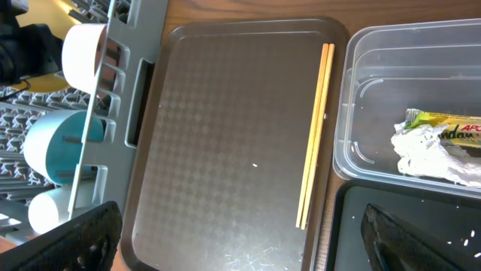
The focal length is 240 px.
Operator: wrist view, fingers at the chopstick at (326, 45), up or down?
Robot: up
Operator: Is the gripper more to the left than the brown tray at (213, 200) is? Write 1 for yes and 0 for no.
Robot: 0
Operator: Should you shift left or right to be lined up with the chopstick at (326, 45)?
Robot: right
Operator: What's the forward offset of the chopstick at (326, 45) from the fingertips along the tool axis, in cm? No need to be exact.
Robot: 27 centimetres
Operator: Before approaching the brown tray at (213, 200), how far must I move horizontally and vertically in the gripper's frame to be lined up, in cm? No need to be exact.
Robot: left: 4 centimetres; down: 16 centimetres
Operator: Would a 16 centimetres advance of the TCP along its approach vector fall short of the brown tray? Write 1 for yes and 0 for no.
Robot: 1
